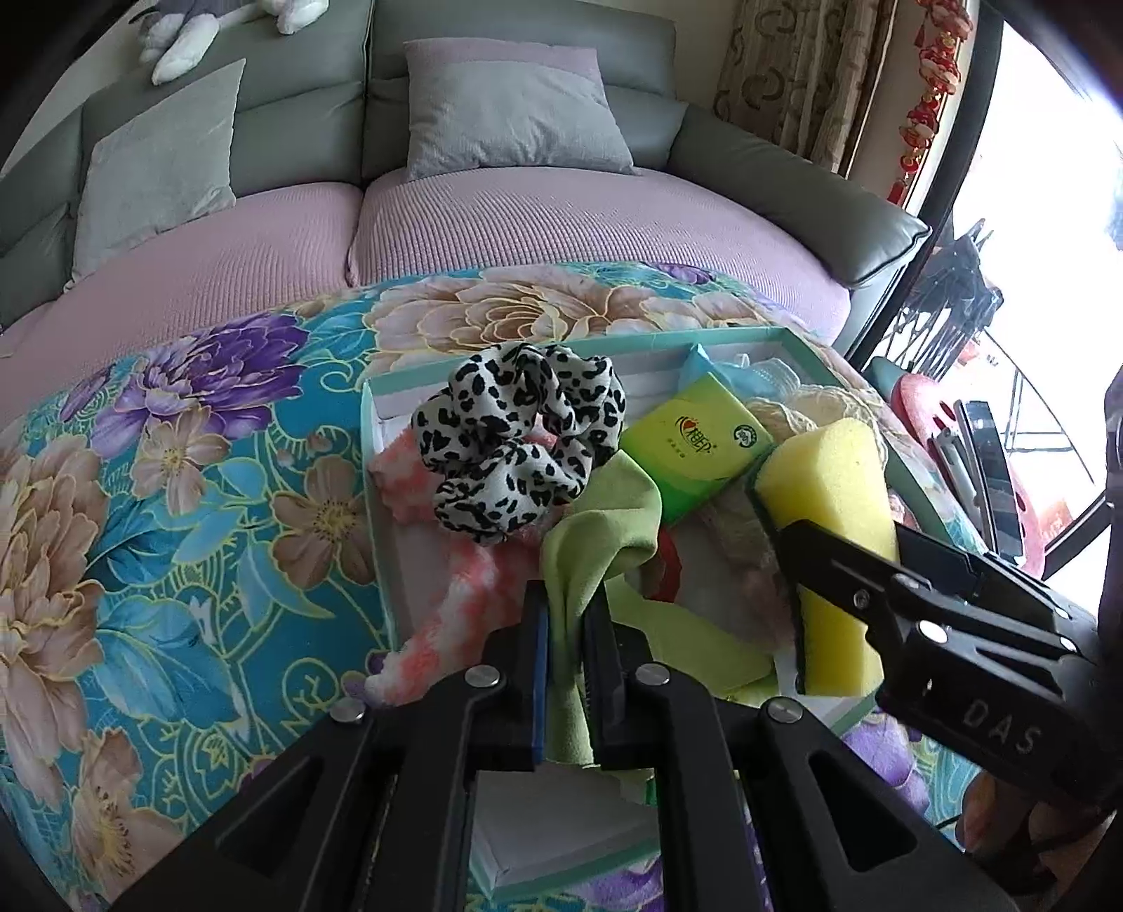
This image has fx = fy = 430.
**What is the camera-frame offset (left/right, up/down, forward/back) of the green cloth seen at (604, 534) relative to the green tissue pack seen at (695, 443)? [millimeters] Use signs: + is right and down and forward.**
-47, +31, -66

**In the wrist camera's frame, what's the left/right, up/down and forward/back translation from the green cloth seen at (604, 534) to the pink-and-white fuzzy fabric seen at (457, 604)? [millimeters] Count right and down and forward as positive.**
-45, +26, +19

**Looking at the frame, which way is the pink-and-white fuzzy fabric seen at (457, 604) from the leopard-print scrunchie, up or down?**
down

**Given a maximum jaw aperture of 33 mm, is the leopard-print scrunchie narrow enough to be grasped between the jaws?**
no

